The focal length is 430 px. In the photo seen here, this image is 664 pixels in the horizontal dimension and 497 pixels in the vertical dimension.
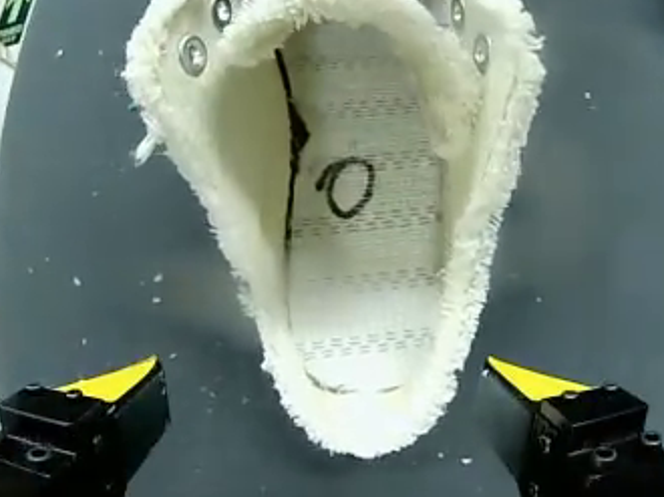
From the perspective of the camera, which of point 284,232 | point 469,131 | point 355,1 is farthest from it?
point 284,232

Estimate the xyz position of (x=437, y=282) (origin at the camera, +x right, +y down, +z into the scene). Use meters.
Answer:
(0.042, 0.014, 0.166)

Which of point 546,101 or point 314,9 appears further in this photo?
point 546,101

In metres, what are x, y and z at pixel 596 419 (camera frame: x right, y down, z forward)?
(0.050, 0.033, 0.065)

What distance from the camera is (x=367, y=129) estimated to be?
16.9cm

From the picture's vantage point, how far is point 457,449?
0.175 m

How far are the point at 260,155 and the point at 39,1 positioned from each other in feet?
0.654

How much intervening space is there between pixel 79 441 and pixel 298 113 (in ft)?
0.473

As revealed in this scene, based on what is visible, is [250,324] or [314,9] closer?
[314,9]

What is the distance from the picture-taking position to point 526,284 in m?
0.179

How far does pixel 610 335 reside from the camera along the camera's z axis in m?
0.179

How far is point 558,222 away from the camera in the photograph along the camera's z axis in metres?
0.181

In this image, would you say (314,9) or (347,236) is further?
(347,236)

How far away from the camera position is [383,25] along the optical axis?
8.1 cm

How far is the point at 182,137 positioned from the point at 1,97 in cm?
90.3

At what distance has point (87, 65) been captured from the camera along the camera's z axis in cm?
17.7

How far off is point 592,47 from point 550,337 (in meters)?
0.158

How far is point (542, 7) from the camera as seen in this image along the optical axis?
185 millimetres

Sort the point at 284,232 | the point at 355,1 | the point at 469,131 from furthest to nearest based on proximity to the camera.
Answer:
the point at 284,232, the point at 469,131, the point at 355,1

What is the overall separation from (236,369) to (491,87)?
0.146m

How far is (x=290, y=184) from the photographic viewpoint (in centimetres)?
16.8

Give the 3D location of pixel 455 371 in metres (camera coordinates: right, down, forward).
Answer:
(0.041, 0.041, 0.133)

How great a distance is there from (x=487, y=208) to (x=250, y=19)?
0.073 m
